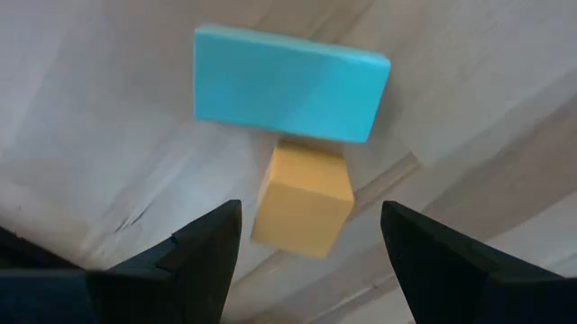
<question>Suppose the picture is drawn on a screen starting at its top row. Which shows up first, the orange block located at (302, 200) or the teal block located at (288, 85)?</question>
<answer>the teal block</answer>
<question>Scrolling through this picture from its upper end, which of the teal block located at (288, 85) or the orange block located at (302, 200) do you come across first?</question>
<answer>the teal block</answer>
